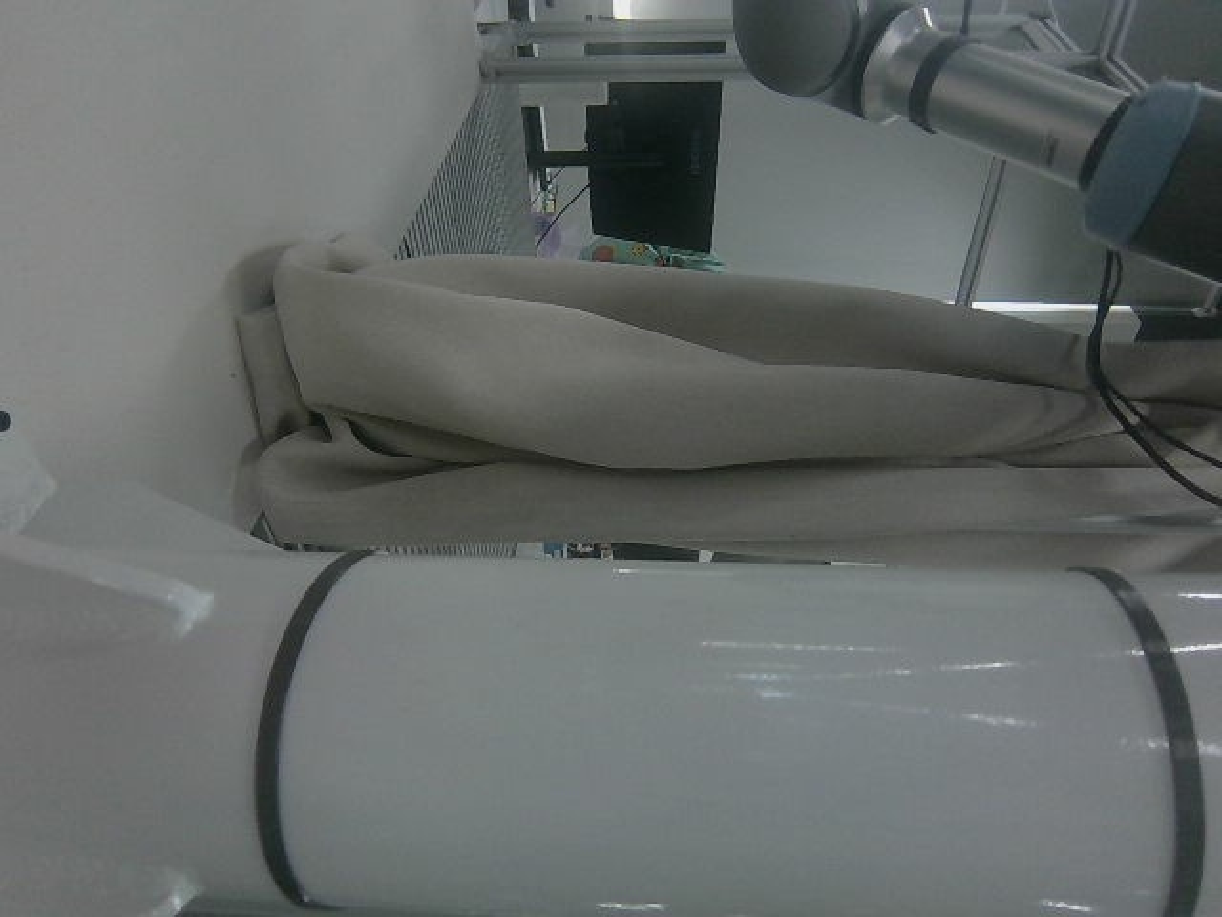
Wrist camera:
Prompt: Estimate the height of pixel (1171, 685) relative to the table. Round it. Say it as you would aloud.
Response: Eighteen inches.

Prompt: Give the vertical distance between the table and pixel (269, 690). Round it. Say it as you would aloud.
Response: Eight inches.

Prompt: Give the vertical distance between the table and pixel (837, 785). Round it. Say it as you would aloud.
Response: Fourteen inches.

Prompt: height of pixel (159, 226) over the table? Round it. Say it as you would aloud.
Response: Zero inches.

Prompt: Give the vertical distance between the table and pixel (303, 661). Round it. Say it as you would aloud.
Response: Eight inches.

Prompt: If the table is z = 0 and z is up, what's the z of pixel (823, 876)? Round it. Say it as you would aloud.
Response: Fourteen inches.

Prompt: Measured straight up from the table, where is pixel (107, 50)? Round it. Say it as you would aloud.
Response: Zero inches.

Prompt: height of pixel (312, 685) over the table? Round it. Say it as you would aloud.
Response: Eight inches.

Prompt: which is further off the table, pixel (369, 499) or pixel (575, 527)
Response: Pixel (575, 527).

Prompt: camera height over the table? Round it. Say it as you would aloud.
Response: Twelve inches.

